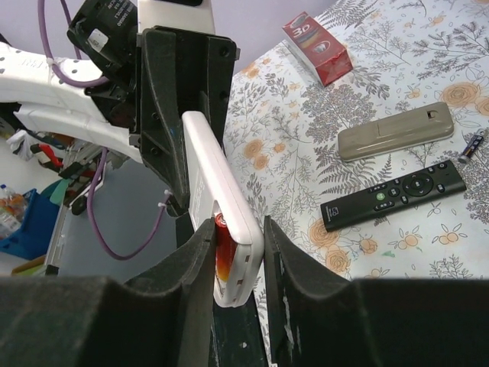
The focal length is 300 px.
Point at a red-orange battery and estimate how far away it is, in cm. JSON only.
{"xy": [226, 245], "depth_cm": 13.5}
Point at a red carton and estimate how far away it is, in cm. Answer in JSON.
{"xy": [313, 45], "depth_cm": 51.6}
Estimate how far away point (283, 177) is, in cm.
45.8
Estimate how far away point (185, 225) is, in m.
0.530
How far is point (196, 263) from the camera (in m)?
0.089
